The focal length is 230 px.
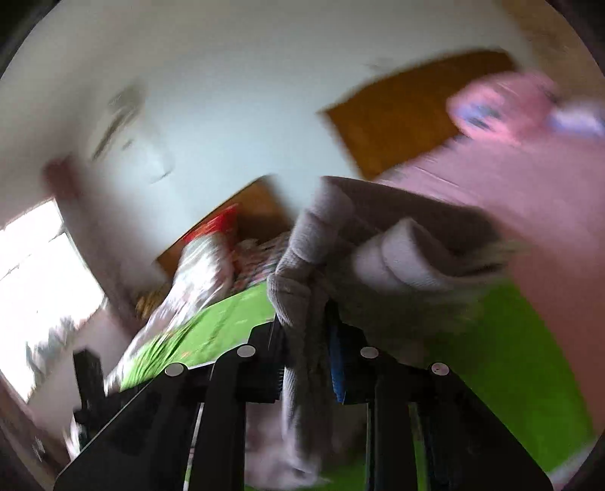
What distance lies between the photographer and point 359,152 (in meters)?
1.372

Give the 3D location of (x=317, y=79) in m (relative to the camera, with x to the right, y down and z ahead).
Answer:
(0.095, -1.182, 1.297)

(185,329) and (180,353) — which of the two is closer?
(180,353)

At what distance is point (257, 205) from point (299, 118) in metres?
0.717

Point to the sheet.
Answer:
[511, 359]

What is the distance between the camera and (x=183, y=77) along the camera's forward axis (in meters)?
1.331

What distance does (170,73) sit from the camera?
4.283 feet

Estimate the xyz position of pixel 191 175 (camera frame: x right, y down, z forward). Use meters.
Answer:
(-0.926, -0.629, 1.710)

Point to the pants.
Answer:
[378, 246]

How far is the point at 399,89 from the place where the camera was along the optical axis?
3.782 feet

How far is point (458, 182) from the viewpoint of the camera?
72.3 centimetres

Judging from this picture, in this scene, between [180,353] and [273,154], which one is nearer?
[180,353]

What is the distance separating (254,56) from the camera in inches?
49.13

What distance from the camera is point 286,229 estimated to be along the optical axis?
1789mm

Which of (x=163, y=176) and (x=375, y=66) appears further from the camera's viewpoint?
(x=163, y=176)

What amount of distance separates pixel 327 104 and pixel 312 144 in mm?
315

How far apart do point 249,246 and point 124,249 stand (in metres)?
1.685

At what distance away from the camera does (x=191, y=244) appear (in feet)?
5.339

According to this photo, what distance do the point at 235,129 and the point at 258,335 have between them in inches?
69.88
